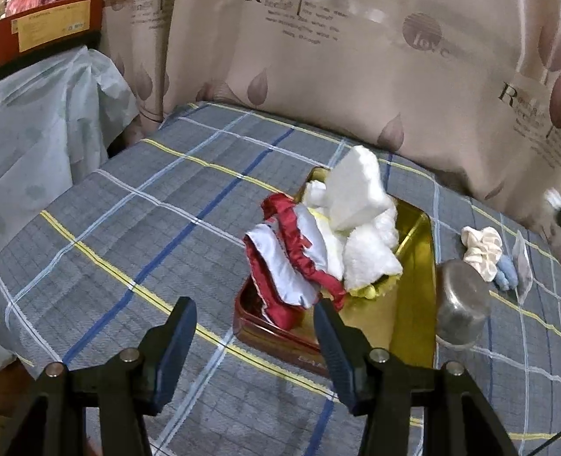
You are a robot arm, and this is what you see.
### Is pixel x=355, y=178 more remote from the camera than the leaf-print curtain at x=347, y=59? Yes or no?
no

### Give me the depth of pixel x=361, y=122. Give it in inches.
approximately 19.2 inches

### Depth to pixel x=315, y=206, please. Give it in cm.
approximately 31.2 centimeters

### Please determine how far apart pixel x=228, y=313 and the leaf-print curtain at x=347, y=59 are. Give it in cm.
approximately 45.3 centimeters

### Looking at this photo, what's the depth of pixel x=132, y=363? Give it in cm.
approximately 6.5 centimeters

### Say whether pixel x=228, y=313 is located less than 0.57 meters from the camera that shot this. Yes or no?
yes

